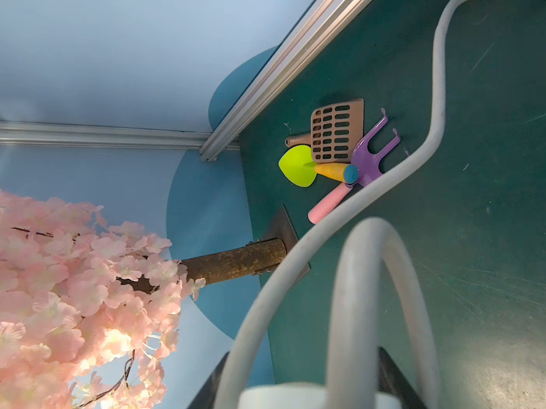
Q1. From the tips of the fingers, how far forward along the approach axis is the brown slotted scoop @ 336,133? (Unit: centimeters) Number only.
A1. 34.7

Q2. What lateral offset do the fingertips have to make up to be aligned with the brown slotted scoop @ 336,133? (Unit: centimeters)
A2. right 5.2

